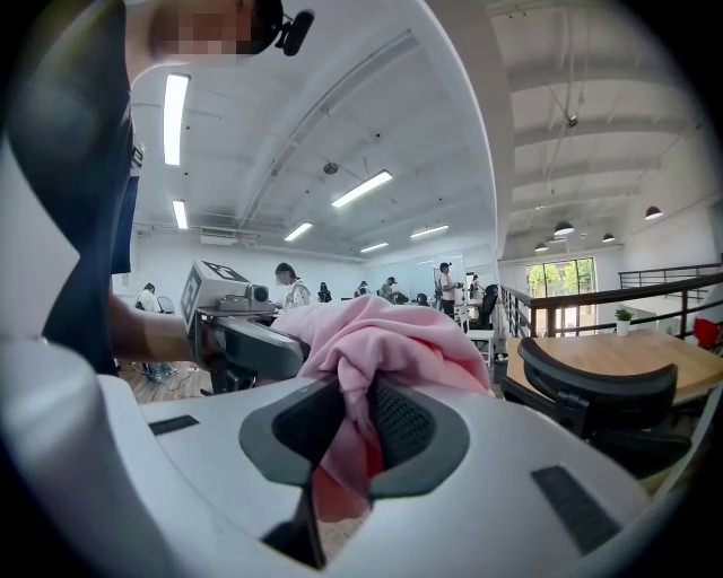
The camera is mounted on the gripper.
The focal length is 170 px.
Pixel (382, 182) — depth?
I'd say 2.38 metres.
9 metres — is pixel (351, 283) closer than that to the camera? Reply YES or NO.
YES.
What distance is pixel (432, 220) from the camera at?
I'd estimate 5.42 metres.
what is distance of pixel (456, 202) to the camera
Looks like 4.37 metres.
